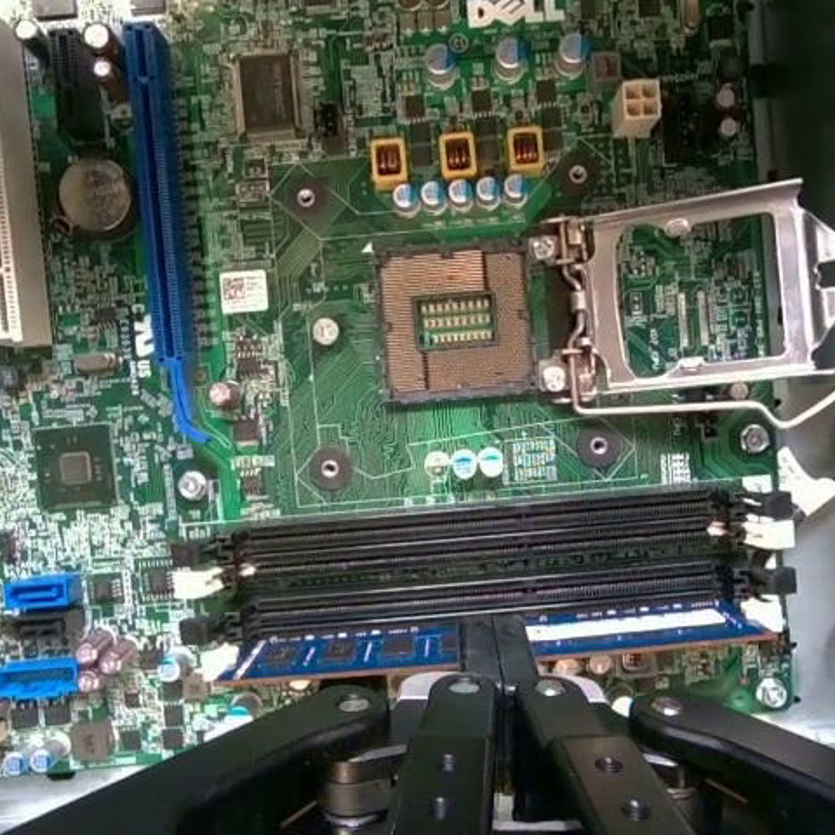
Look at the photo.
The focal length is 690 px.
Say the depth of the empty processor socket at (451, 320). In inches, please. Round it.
approx. 7 inches
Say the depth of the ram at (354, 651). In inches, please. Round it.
approx. 7 inches
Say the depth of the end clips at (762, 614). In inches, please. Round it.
approx. 7 inches
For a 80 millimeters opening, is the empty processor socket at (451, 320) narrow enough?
yes
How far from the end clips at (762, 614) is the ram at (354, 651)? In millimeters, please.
approx. 104 millimeters
